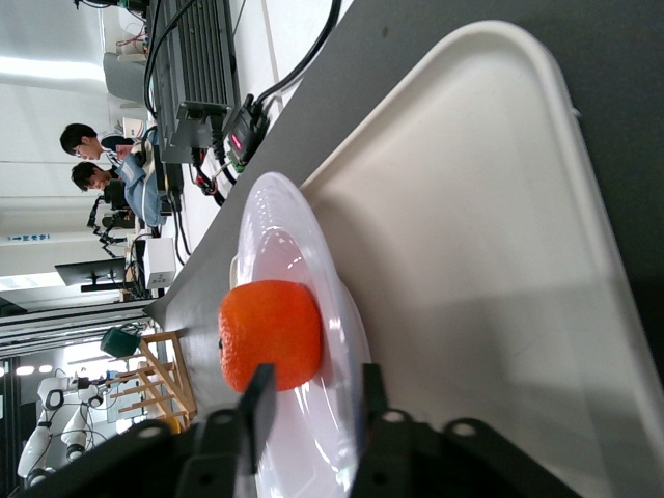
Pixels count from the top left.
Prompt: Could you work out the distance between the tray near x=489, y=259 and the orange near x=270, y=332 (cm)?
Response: 12.1 centimeters

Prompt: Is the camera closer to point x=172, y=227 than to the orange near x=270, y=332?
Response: no

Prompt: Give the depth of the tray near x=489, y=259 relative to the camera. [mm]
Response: 143 millimeters

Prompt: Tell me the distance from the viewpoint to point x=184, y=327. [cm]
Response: 91.6 centimeters

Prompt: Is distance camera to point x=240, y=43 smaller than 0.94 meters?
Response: yes

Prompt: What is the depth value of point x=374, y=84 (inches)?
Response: 7.8 inches

